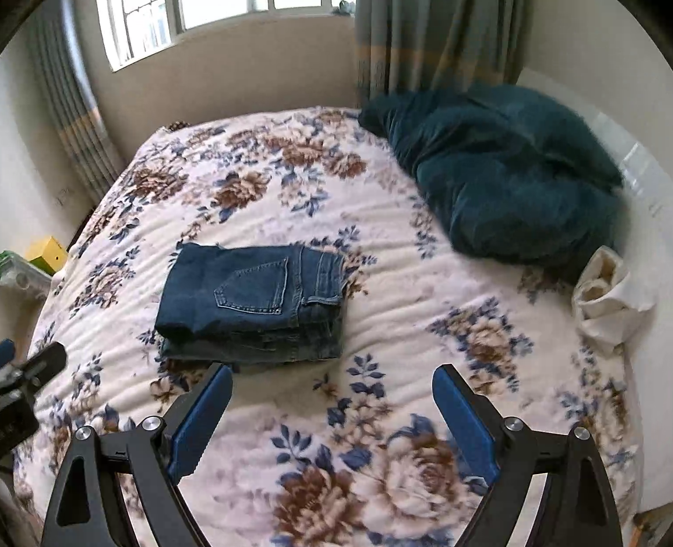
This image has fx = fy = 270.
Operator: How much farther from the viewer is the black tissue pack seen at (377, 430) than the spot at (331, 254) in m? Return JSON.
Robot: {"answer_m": null}
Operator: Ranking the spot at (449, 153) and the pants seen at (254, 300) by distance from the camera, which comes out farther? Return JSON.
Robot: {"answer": "spot at (449, 153)"}
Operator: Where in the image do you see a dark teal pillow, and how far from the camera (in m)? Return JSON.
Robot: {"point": [506, 186], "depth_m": 0.482}
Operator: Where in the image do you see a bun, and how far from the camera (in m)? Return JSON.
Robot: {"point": null, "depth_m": null}
